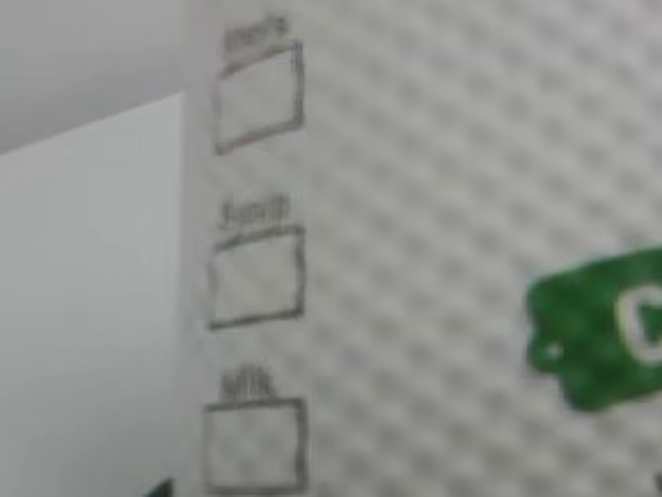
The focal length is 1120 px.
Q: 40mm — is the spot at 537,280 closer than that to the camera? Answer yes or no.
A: No.
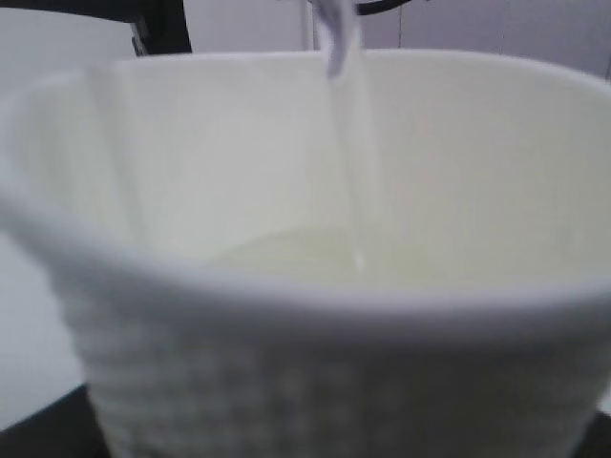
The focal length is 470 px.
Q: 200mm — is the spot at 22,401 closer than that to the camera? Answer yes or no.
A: No.
